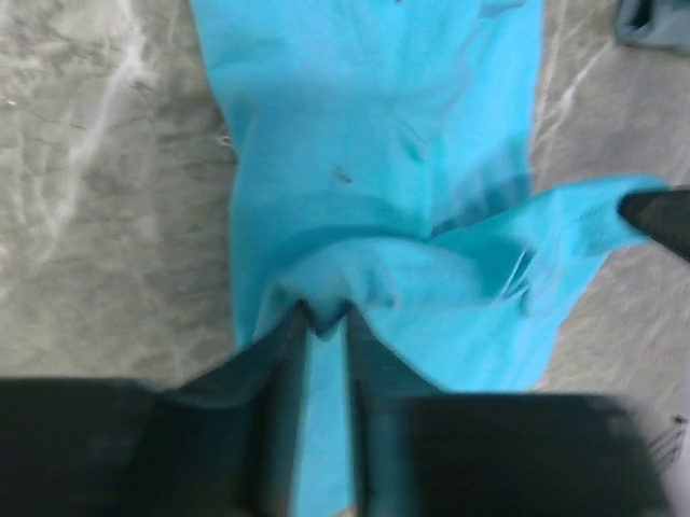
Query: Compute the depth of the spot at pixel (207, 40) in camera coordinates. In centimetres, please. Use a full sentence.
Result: The camera is separated from the spot at pixel (207, 40) by 15.1 centimetres.
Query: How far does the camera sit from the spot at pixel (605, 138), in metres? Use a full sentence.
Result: In this image, the depth of the spot at pixel (605, 138) is roughly 0.317 metres.
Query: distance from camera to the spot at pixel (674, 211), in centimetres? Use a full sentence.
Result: The spot at pixel (674, 211) lies at roughly 18.6 centimetres from the camera.
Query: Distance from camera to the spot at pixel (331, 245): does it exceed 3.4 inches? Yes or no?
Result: Yes
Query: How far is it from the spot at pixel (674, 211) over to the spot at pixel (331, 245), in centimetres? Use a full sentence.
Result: The spot at pixel (674, 211) and the spot at pixel (331, 245) sit about 15.3 centimetres from each other.
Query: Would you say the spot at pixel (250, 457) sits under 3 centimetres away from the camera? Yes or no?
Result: No
